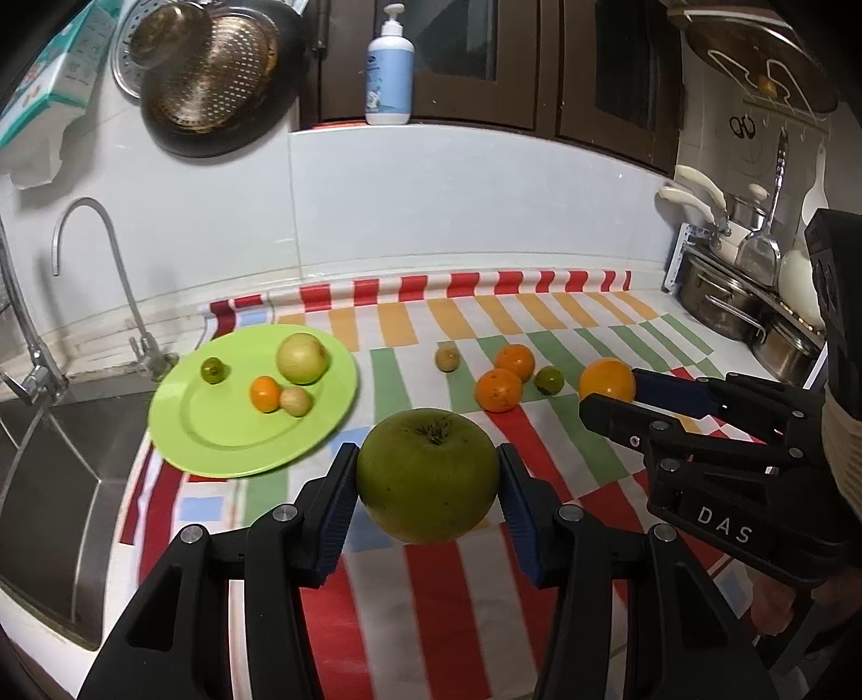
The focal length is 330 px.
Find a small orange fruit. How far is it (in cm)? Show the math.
Pixel: (498, 387)
Edge pixels: (474, 390), (522, 390)
Size in pixels = 522 − 474 = 48 px
Actual size ≈ 4.2 cm
Depth = focal length × actual size / size in pixels = 330 × 4.2 / 48 = 28.9 cm
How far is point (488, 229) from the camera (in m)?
0.450
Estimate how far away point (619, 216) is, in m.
0.478
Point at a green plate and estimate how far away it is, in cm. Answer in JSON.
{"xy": [208, 428], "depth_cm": 25.1}
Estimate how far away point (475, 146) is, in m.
0.368
